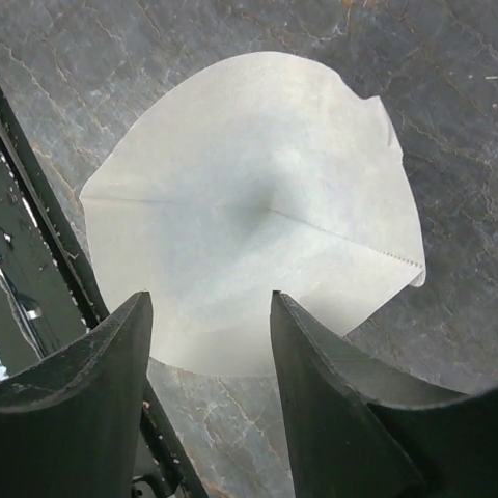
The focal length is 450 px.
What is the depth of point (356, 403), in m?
0.06
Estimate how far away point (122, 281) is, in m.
0.17
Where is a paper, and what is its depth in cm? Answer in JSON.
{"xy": [246, 197], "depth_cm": 18.8}
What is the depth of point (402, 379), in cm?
7.9
